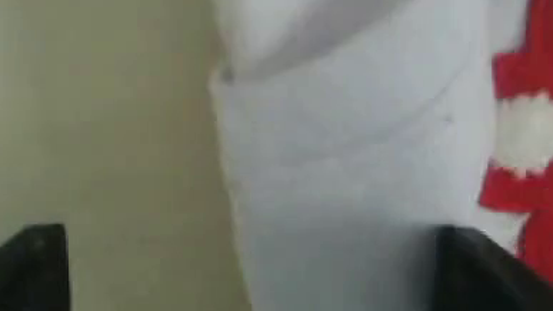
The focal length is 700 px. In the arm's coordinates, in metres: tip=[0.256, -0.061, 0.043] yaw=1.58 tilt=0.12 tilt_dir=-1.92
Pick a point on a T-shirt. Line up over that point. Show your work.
T-shirt: at (353, 150)
Spot straight below the gripper: (259, 268)
Error right in the image ~ 0.015 m
Error up in the image ~ 0.022 m
Image right, in the arm's axes = (cos(yaw), sin(yaw)) = (cos(1.58), sin(1.58)) = (-0.009, 1.000)
Image up, in the arm's axes = (-sin(yaw), cos(yaw)) = (-1.000, -0.009)
Move = error right * image right + error up * image up = 0.015 * (-0.009, 1.000) + 0.022 * (-1.000, -0.009) = (-0.022, 0.015) m
New position = tip + move = (0.256, -0.061) + (-0.022, 0.015) = (0.234, -0.046) m
Length of the move = sqrt((-0.022)**2 + 0.015**2) = 0.027 m
Already lined up (within 0.02 m)? 0.027 >= 0.02, so no
